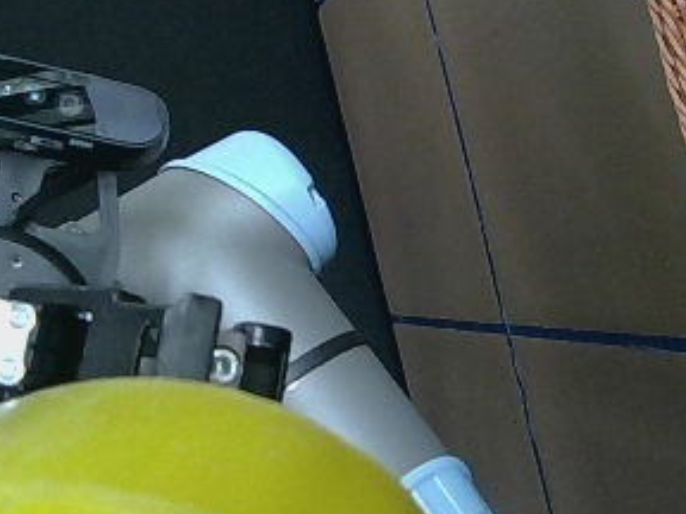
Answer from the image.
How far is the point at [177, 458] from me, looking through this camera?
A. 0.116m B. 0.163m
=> A. 0.116m
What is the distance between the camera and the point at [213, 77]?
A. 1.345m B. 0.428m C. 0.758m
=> A. 1.345m
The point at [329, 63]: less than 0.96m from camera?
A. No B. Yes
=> A. No
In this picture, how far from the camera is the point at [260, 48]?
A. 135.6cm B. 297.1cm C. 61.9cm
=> A. 135.6cm
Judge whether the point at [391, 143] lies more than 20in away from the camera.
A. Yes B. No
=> A. Yes
